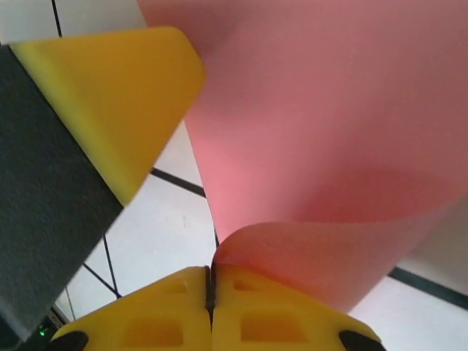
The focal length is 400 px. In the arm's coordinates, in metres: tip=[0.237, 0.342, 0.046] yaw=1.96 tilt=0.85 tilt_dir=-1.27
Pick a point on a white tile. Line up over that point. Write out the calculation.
White tile: pixel (95, 0)
Spot straight below the gripper: (298, 231)
Offset right in the picture ≈ -0.100 m
Offset up in the picture ≈ 0.058 m
Picture right, in the arm's axes = (cos(yaw), sin(yaw)) = (cos(1.96), sin(1.96)) = (-0.379, 0.925)
Picture up, in the arm's axes = (-sin(yaw), cos(yaw)) = (-0.925, -0.379)
Move = offset right × picture right + offset up × picture up = -0.100 × (-0.379, 0.925) + 0.058 × (-0.925, -0.379) = (-0.016, -0.114) m
Target = tip + move = (0.237, 0.342) + (-0.016, -0.114) = (0.221, 0.228) m
Length of the move = √((-0.016)² + (-0.114)²) = 0.115 m
Lined up already (within 0.02 m)? 0.115 ≥ 0.02, so no
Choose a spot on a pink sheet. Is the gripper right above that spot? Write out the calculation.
Pink sheet: pixel (351, 18)
Spot straight below the gripper: (298, 231)
Offset right in the picture ≈ 0.010 m
Offset up in the picture ≈ 0.058 m
Picture right, in the arm's axes = (cos(yaw), sin(yaw)) = (cos(1.96), sin(1.96)) = (-0.379, 0.925)
Picture up, in the arm's axes = (-sin(yaw), cos(yaw)) = (-0.925, -0.379)
Move = offset right × picture right + offset up × picture up = 0.010 × (-0.379, 0.925) + 0.058 × (-0.925, -0.379) = (-0.057, -0.013) m
Target = tip + move = (0.237, 0.342) + (-0.057, -0.013) = (0.180, 0.329) m
Length of the move = √((-0.057)² + (-0.013)²) = 0.058 m
Lined up (within 0.02 m)? 0.058 ≥ 0.02, so no
